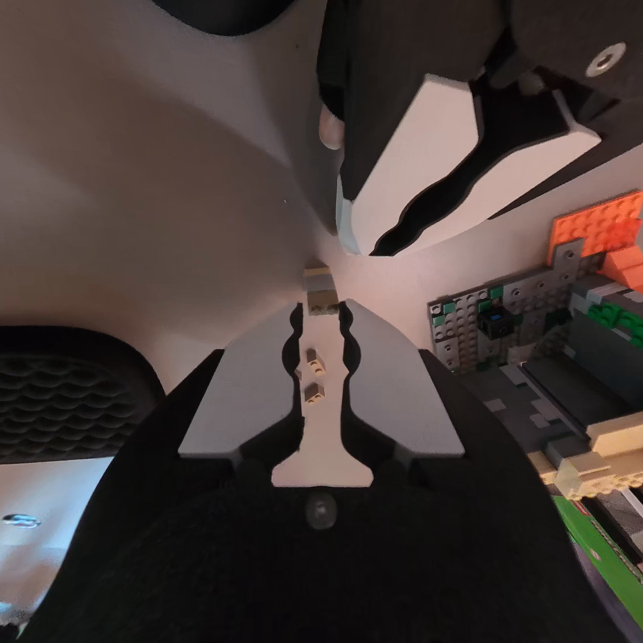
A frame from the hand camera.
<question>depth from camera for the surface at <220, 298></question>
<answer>17 cm.</answer>
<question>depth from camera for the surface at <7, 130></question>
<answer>12 cm.</answer>
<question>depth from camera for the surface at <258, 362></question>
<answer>9 cm.</answer>
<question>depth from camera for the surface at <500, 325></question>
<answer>18 cm.</answer>
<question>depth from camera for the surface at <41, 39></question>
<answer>10 cm.</answer>
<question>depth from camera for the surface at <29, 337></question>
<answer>17 cm.</answer>
